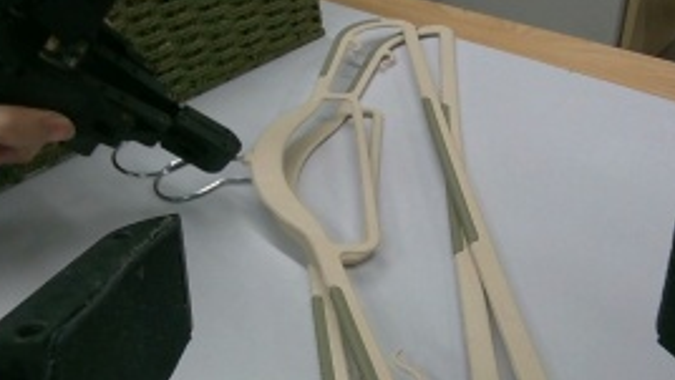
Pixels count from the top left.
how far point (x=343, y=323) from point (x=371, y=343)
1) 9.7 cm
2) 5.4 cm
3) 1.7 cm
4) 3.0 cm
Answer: 3) 1.7 cm
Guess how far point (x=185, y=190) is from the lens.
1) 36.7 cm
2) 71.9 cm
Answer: 1) 36.7 cm
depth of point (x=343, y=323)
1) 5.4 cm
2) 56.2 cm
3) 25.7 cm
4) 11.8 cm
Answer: 3) 25.7 cm
